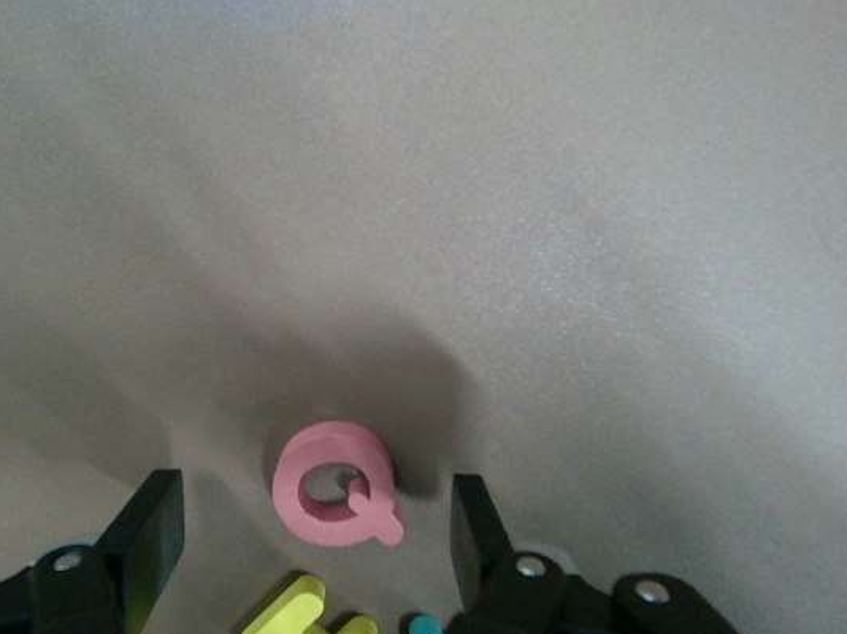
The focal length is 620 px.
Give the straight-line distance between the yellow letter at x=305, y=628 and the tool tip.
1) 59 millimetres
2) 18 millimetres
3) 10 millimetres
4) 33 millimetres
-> 4) 33 millimetres
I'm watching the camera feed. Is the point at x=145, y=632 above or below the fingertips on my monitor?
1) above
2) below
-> 2) below
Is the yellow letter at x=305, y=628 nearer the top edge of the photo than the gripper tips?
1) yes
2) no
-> 2) no
